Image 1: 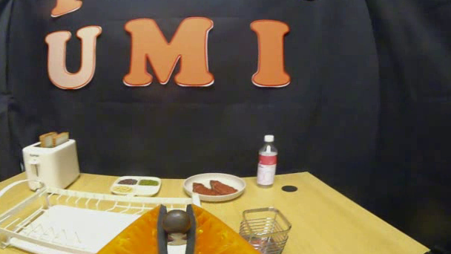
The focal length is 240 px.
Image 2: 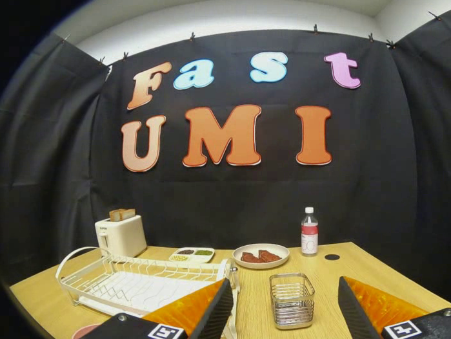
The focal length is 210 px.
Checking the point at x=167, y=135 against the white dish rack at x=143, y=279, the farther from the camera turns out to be the point at x=167, y=135.
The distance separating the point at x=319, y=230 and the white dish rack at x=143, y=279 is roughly 71.7 centimeters.
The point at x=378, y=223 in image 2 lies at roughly 72.4 centimeters from the camera.
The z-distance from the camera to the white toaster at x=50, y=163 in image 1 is 54.5 centimeters.
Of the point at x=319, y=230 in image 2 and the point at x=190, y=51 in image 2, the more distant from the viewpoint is the point at x=190, y=51 in image 2.
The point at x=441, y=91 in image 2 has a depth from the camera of 52.2 centimeters.
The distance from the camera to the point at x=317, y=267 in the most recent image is 54.2 centimeters.
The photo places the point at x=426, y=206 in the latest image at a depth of 61.1 centimeters.
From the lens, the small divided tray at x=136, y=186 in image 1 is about 72.1 centimeters away.
